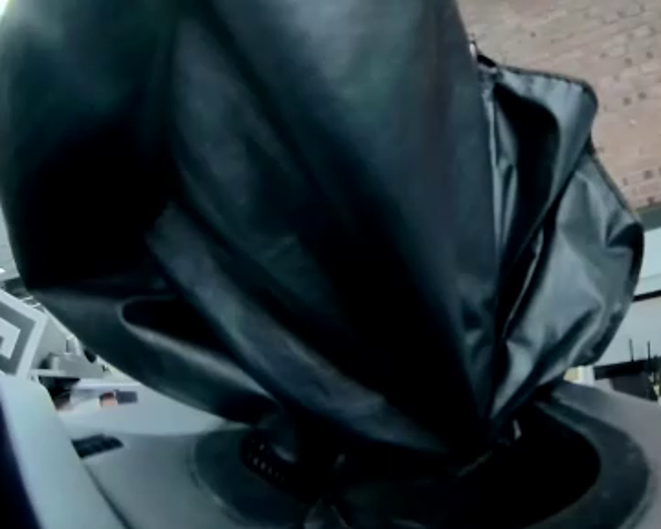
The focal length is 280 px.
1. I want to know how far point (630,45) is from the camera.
Roughly 50.9 cm.
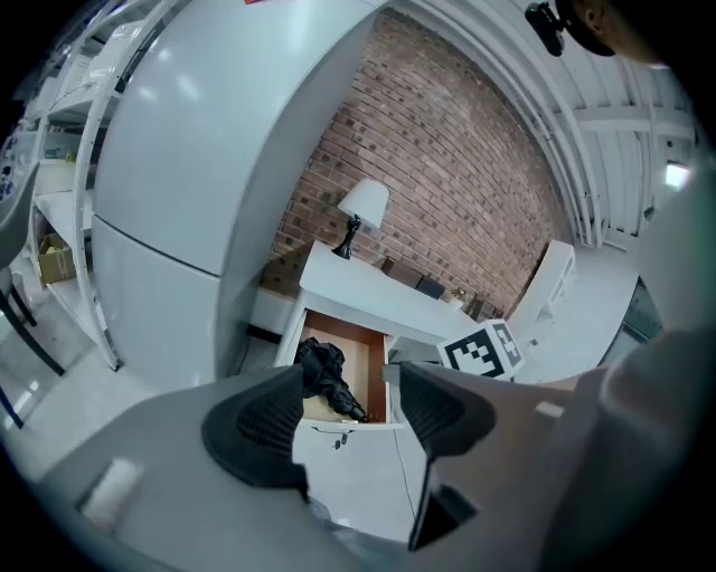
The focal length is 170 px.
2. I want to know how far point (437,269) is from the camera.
Roughly 111.3 cm.
